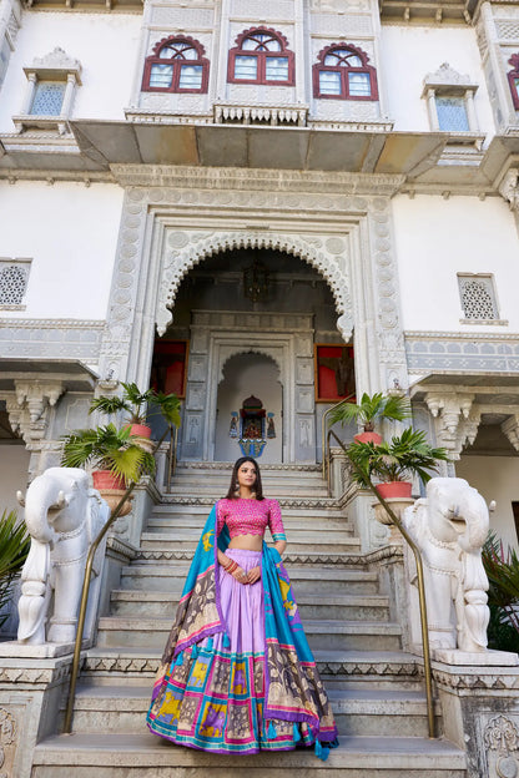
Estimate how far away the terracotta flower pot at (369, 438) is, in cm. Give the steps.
Edges: (354, 436), (382, 440)
Real size: about 32.2 cm
Size in pixels = sqrt((382 - 354)^2 + (440 - 436)^2) = 28 px
Focal length: about 530 px
Depth = focal length * real size / size in pixels = 530 * 32.2 / 28 = 609.5 cm
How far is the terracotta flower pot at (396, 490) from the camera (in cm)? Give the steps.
Edges: (376, 488), (411, 487)
Real size: about 31.8 cm
Size in pixels = sqrt((411 - 376)^2 + (488 - 487)^2) = 35 px
Depth = focal length * real size / size in pixels = 530 * 31.8 / 35 = 481.5 cm
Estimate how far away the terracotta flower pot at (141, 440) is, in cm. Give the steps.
Edges: (140, 423), (146, 451)
Real size: about 31.7 cm
Size in pixels = sqrt((146 - 140)^2 + (451 - 423)^2) = 29 px
Depth = focal length * real size / size in pixels = 530 * 31.7 / 29 = 579.3 cm
